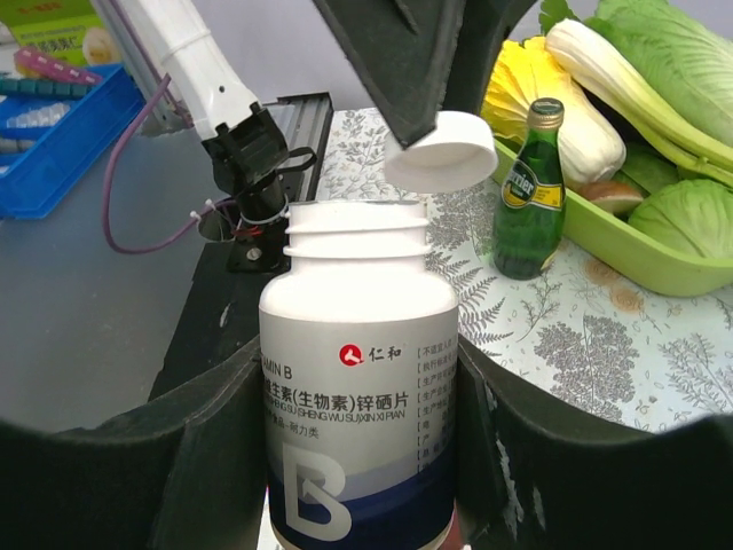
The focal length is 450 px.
In the depth comparison of the spot at (712, 22) and the white pill bottle at (357, 390), the closer one is the white pill bottle at (357, 390).
From the viewpoint of this photo, the spot at (96, 130) is 75.3 cm away.
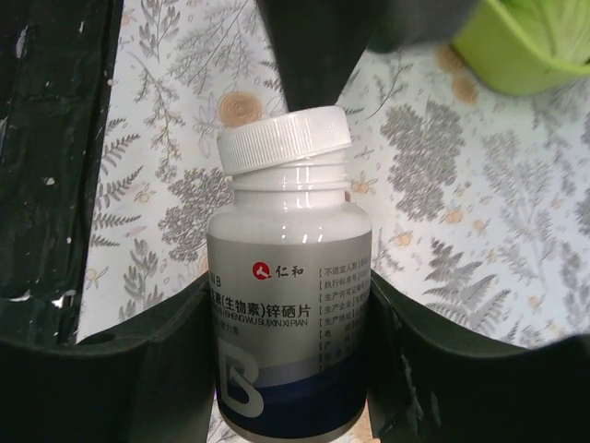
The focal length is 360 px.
In the depth comparison of the spot at (17, 135) and the white cap at (286, 142), the closer one is the white cap at (286, 142).
From the viewpoint of this photo, the spot at (501, 324) is 33.0 cm away.
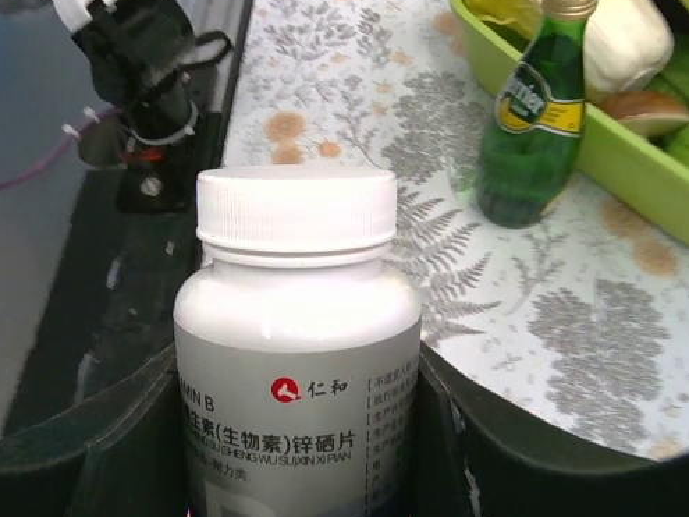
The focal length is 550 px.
In the depth comparison of the spot at (514, 25) and the grey bottle at (297, 395), the closer one is the grey bottle at (297, 395).
From the viewpoint of this photo, the spot at (151, 141) is 50.2 cm away.
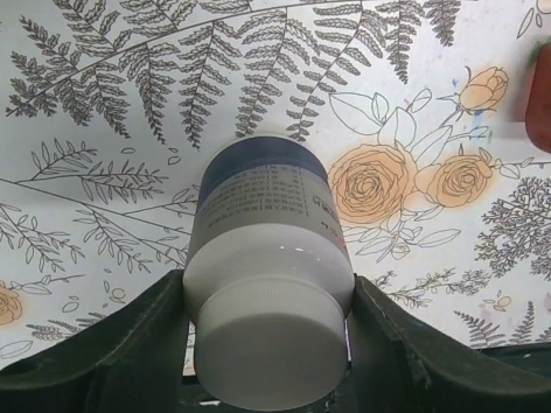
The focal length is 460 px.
In the depth comparison of the spot at (194, 390) and the spot at (40, 205), the closer one is the spot at (40, 205).
From the viewpoint of this photo, the white-capped bottle at (269, 285) is 11.4 cm away.
